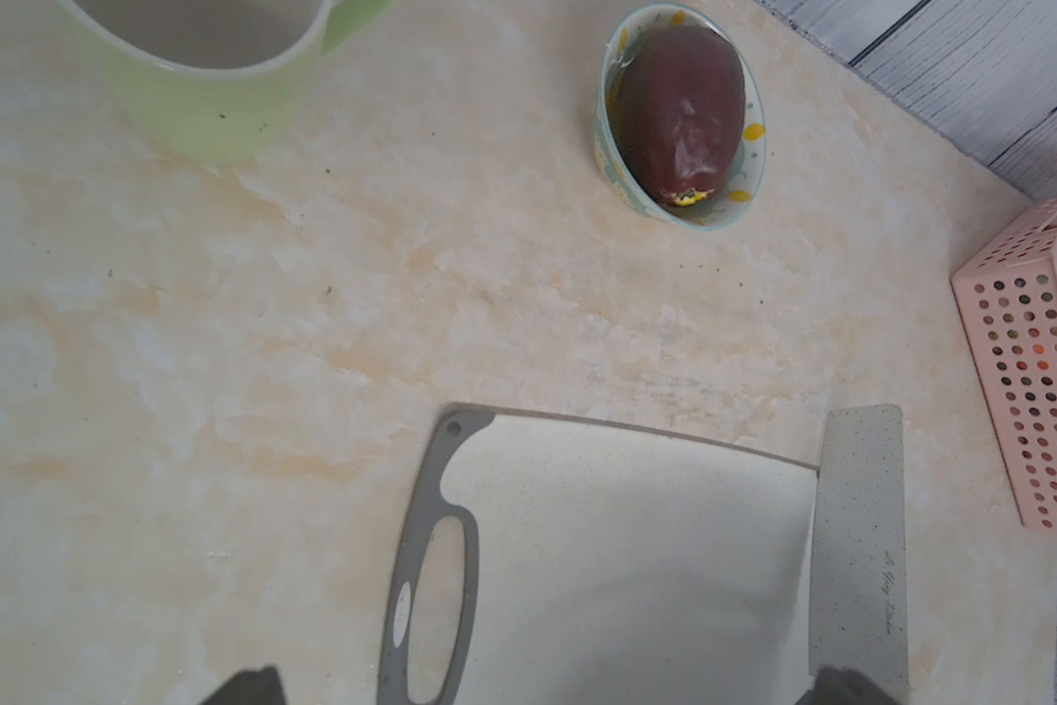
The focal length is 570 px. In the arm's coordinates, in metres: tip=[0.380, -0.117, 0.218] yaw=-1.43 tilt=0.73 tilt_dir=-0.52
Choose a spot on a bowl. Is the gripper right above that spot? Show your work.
Bowl: at (727, 203)
Spot straight below the gripper: (323, 500)
Gap right in the image ~ 0.219 m
Gap up in the image ~ 0.155 m
Image right, in the arm's axes = (cos(yaw), sin(yaw)) = (cos(-1.43), sin(-1.43)) = (0.140, -0.990)
Image up, in the arm's axes = (-sin(yaw), cos(yaw)) = (0.990, 0.140)
Move = gap right * image right + gap up * image up = 0.219 * (0.140, -0.990) + 0.155 * (0.990, 0.140) = (0.184, -0.195) m
Target = tip + move = (0.380, -0.117) + (0.184, -0.195) = (0.564, -0.312) m
Length of the move = sqrt(0.184**2 + (-0.195)**2) = 0.268 m
Lined up (within 0.02 m)? 0.268 >= 0.02, so no
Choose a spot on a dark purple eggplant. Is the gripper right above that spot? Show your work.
Dark purple eggplant: at (682, 94)
Spot straight below the gripper: (323, 500)
Gap right in the image ~ 0.161 m
Gap up in the image ~ 0.192 m
Image right, in the arm's axes = (cos(yaw), sin(yaw)) = (cos(-1.43), sin(-1.43)) = (0.140, -0.990)
Image up, in the arm's axes = (-sin(yaw), cos(yaw)) = (0.990, 0.140)
Move = gap right * image right + gap up * image up = 0.161 * (0.140, -0.990) + 0.192 * (0.990, 0.140) = (0.213, -0.133) m
Target = tip + move = (0.380, -0.117) + (0.213, -0.133) = (0.593, -0.250) m
Length of the move = sqrt(0.213**2 + (-0.133)**2) = 0.251 m
Lined up (within 0.02 m)? 0.251 >= 0.02, so no
